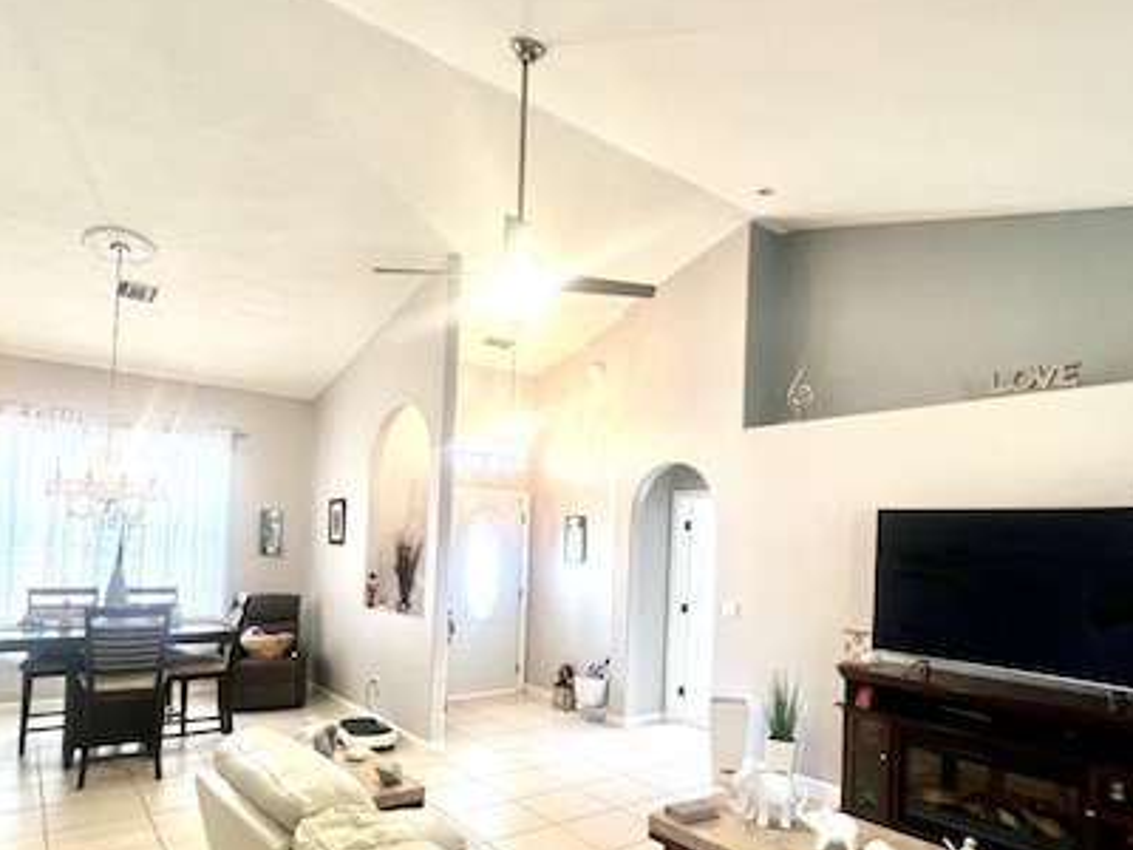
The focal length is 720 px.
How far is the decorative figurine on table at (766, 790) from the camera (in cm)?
278.3
